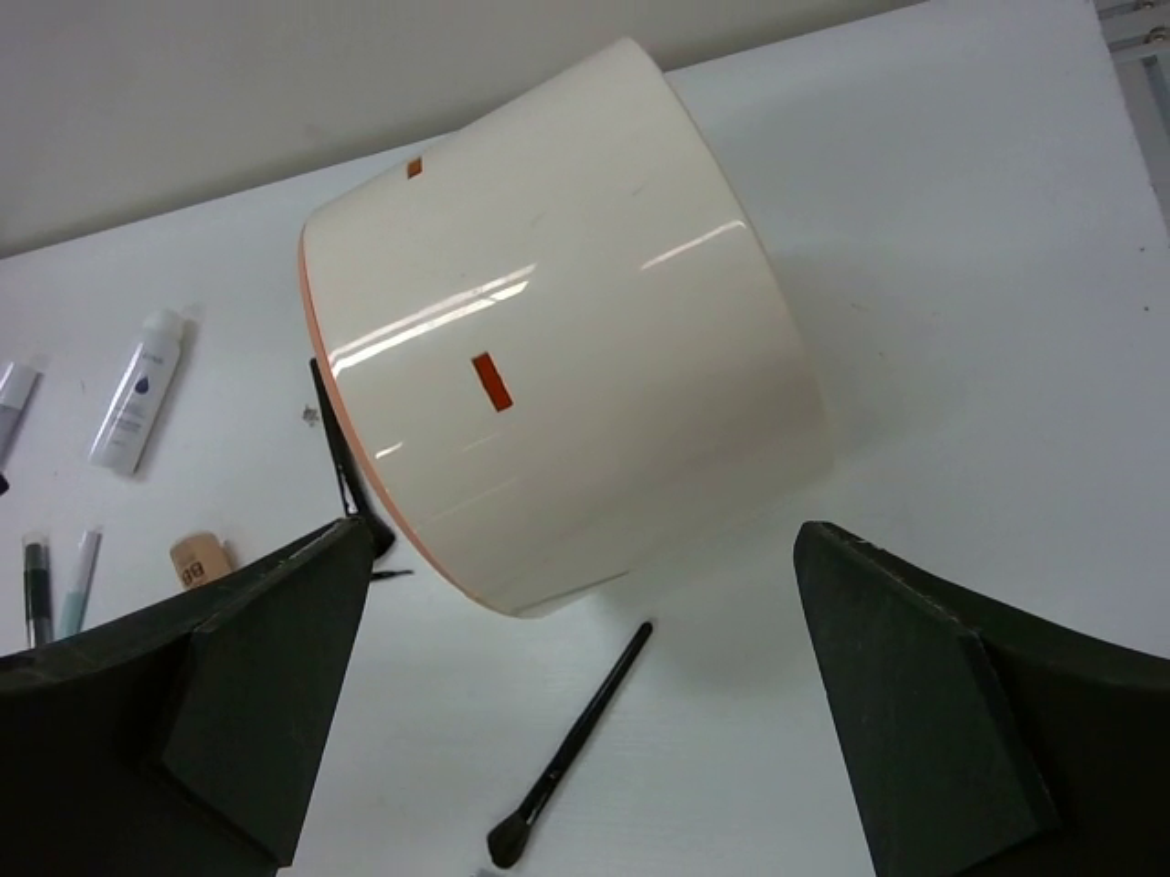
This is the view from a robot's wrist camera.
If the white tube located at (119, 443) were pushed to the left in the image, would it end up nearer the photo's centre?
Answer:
no
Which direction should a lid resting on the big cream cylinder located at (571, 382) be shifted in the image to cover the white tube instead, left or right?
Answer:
left
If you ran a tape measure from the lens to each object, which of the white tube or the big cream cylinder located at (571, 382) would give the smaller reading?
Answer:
the big cream cylinder
